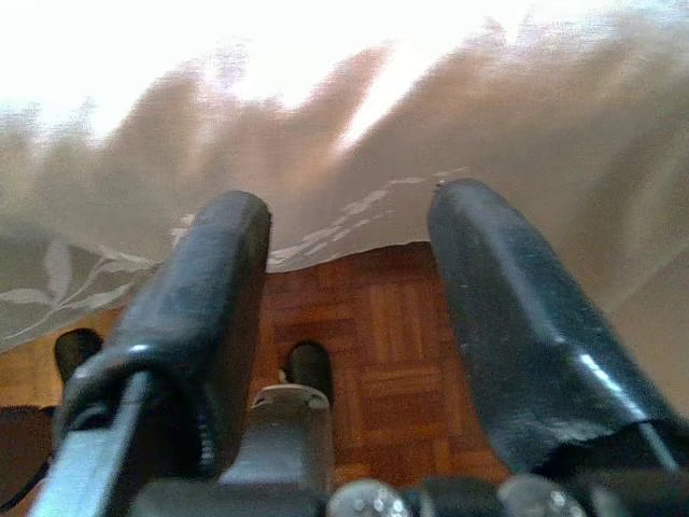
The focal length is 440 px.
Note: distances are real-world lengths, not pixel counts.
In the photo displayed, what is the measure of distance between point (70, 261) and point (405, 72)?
20.1cm

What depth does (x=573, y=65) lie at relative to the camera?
0.487 ft

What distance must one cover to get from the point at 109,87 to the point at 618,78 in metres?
0.178

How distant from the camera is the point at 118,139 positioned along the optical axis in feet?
0.532

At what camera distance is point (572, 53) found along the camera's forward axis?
14.7 cm

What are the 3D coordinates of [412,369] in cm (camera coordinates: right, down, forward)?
(11.9, 18.4, 68.8)

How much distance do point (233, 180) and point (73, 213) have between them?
0.254ft

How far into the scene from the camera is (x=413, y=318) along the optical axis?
692 millimetres

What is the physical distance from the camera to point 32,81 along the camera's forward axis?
0.145 metres

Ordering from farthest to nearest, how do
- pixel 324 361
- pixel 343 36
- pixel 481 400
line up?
pixel 324 361, pixel 343 36, pixel 481 400

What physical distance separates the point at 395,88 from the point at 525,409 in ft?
0.403

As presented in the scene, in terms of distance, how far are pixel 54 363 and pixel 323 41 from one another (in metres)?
0.699

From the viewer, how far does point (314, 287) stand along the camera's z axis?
685 mm

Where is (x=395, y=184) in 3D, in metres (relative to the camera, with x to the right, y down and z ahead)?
(0.025, -0.032, 0.192)

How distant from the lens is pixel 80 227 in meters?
0.202

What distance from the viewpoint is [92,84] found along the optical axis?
0.146 m

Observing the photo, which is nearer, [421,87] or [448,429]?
[421,87]

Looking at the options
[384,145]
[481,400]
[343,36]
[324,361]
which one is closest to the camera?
[481,400]

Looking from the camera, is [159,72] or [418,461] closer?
[159,72]

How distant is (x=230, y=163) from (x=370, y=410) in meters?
0.589

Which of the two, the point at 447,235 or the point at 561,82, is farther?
the point at 561,82

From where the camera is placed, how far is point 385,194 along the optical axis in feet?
0.649

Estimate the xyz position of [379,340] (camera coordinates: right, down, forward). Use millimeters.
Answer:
(65, 136, 687)
